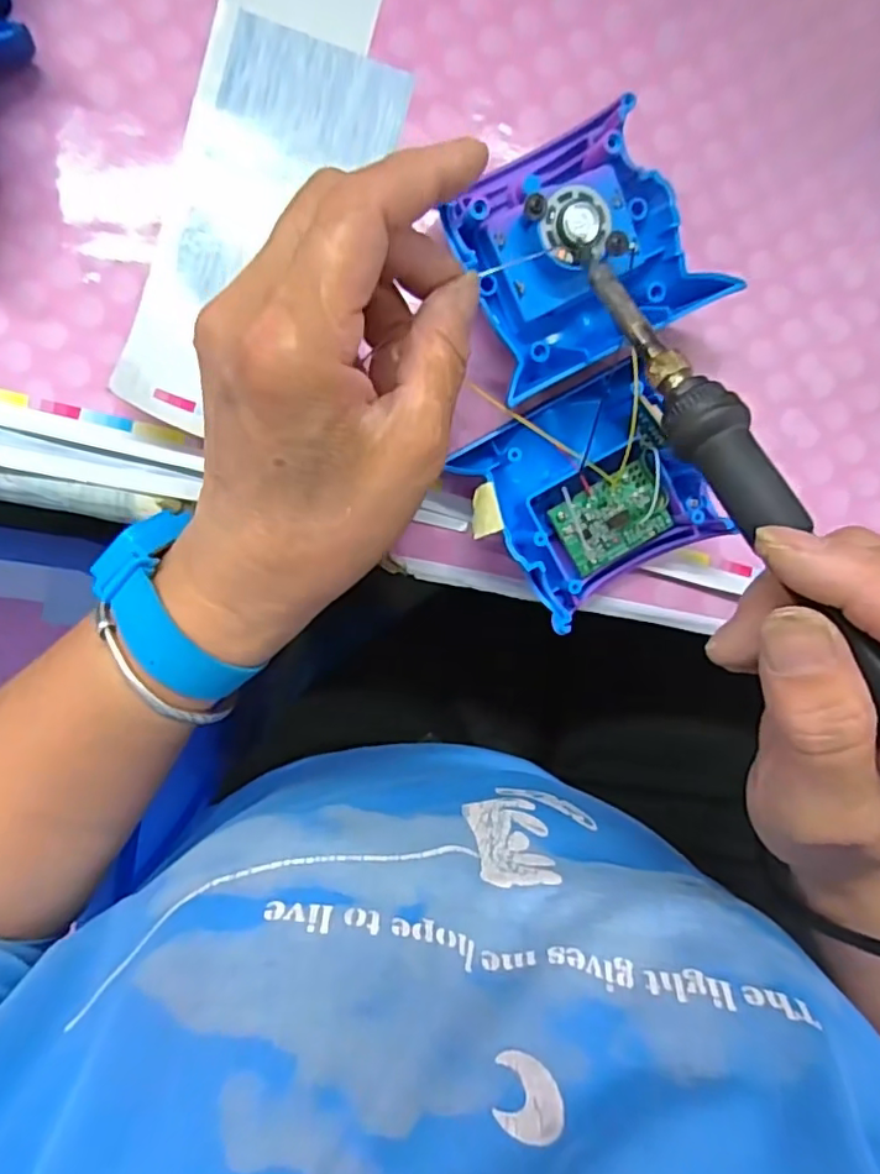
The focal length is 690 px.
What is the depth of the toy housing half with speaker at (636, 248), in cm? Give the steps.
Opposite edges: (508, 403), (743, 282)
Real size ~ 10.0 cm
Size in pixels = sqrt((743 - 508)**2 + (403 - 282)**2) = 264 px
Distance = focal length * real size / size in pixels = 690 * 10.0 / 264 = 26.1 cm
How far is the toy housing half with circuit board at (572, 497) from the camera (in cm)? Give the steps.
Opposite edges: (508, 552), (672, 451)
Real size ~ 7.7 cm
Size in pixels = sqrt((672 - 508)**2 + (552 - 451)**2) = 193 px
Distance = focal length * real size / size in pixels = 690 * 7.7 / 193 = 27.5 cm
